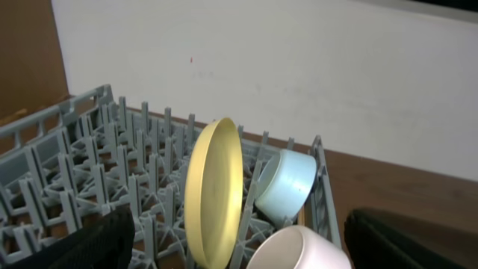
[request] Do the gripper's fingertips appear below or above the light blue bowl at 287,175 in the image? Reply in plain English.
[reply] The gripper's fingertips appear below the light blue bowl at 287,175 in the image.
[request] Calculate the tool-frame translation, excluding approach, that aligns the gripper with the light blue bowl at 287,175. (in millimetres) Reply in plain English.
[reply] The alignment correction needed for the light blue bowl at 287,175 in the gripper's frame is 65 millimetres to the right and 126 millimetres down.
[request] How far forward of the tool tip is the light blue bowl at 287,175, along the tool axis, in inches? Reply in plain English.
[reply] The along-axis distance from the fingertips to the light blue bowl at 287,175 works out to 8.1 inches.
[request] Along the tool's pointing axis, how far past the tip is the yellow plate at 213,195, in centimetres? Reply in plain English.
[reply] The approach-axis offset between the TCP and the yellow plate at 213,195 is 18.5 centimetres.
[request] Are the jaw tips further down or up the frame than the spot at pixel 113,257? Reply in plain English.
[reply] In the frame, the jaw tips appear further up.
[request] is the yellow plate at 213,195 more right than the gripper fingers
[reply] No.
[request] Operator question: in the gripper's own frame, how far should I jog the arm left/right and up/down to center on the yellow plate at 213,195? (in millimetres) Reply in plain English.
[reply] To line the gripper up with the yellow plate at 213,195 in its own frame, it should move 36 millimetres to the left and 143 millimetres down.
